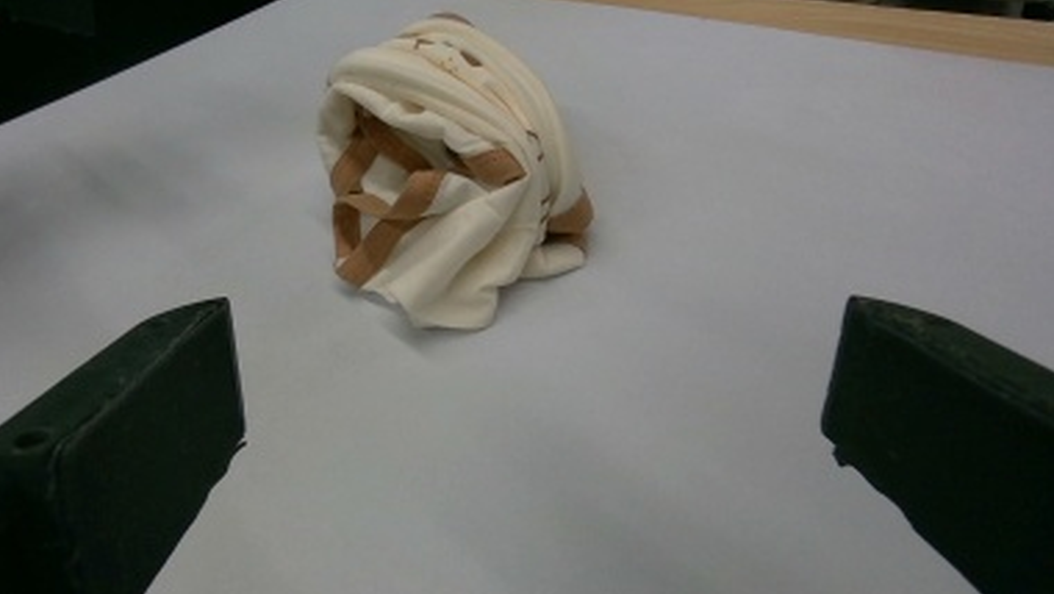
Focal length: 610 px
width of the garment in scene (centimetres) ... 9.6
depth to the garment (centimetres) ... 23.2
